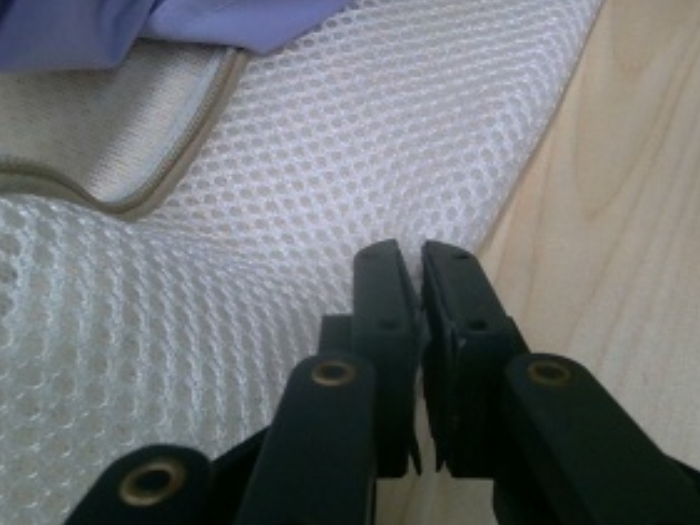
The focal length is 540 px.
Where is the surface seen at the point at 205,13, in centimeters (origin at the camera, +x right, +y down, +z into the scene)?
(-3.2, -5.5, 11.9)

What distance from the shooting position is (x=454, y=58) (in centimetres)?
13.1

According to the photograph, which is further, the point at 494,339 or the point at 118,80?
the point at 118,80

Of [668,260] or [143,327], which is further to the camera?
[668,260]

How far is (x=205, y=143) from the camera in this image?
0.381ft

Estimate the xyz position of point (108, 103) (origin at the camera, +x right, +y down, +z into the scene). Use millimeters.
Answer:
(-54, -36, 122)

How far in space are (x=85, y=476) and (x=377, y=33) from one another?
0.374 ft

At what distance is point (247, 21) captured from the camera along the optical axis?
0.397 ft

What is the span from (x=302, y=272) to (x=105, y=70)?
0.069 m

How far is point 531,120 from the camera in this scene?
123 mm

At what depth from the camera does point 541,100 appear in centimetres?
12.7

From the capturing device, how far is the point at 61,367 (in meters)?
0.087

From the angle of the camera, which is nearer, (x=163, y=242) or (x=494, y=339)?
(x=494, y=339)

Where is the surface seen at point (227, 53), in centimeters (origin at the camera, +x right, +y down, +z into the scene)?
(-2.8, -4.9, 12.5)

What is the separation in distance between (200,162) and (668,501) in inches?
3.89

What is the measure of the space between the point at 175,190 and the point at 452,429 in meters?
0.072

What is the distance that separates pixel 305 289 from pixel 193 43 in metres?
0.069

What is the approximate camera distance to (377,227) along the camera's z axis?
108 millimetres

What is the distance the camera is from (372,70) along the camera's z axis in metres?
0.129

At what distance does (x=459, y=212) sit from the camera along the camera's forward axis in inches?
4.16

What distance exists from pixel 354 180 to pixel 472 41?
52 mm
